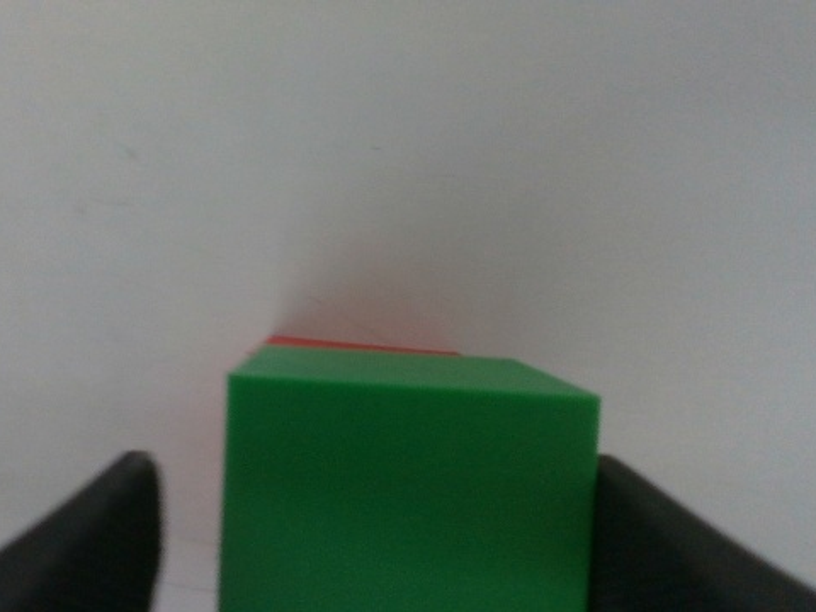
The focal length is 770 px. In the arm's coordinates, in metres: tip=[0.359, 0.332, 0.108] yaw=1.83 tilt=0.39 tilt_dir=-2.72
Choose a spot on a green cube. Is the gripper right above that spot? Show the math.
Green cube: at (413, 458)
Spot straight below the gripper: (364, 509)
Gap right in the image ≈ 0.008 m
Gap up in the image ≈ 0.008 m
Image right, in the arm's axes = (cos(yaw), sin(yaw)) = (cos(1.83), sin(1.83)) = (-0.256, 0.967)
Image up, in the arm's axes = (-sin(yaw), cos(yaw)) = (-0.967, -0.256)
Move = gap right · image right + gap up · image up = 0.008 · (-0.256, 0.967) + 0.008 · (-0.967, -0.256) = (-0.010, 0.006) m
New position = tip + move = (0.359, 0.332) + (-0.010, 0.006) = (0.349, 0.338) m
Length of the move = √((-0.010)² + 0.006²) = 0.012 m
Lined up (within 0.02 m)? 0.012 < 0.02, so yes
